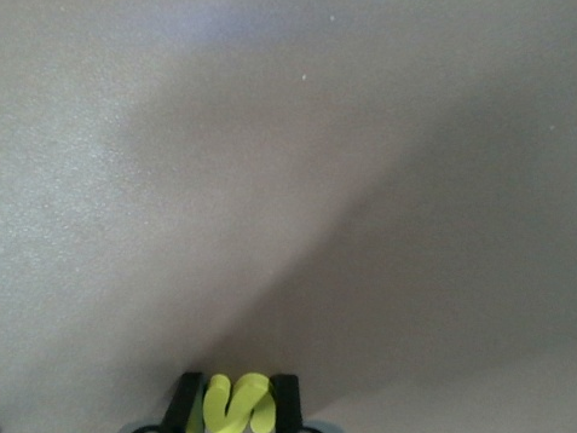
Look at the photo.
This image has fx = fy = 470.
The photo places pixel (217, 427) at a depth of one hundred forty-eight millimetres.
The camera is separated from pixel (55, 339) by one hundred forty-nine millimetres.
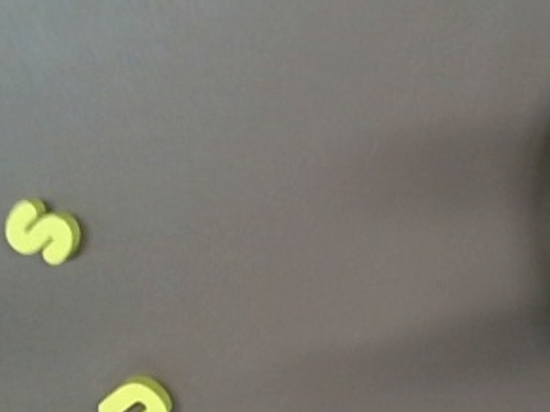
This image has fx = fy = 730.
The photo places pixel (354, 350) at a depth of two hundred ninety-nine millimetres.
The camera is separated from pixel (152, 354) by three hundred ten millimetres.
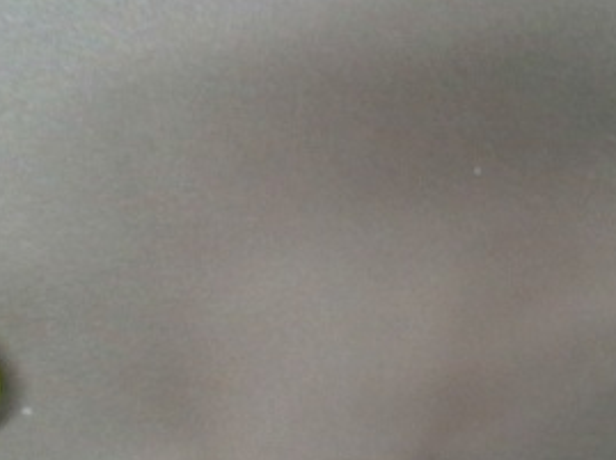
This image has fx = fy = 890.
The photo places pixel (594, 312) at a depth of one hundred thirty-nine millimetres.
The camera is separated from pixel (449, 458) by one hundred forty-seven millimetres.
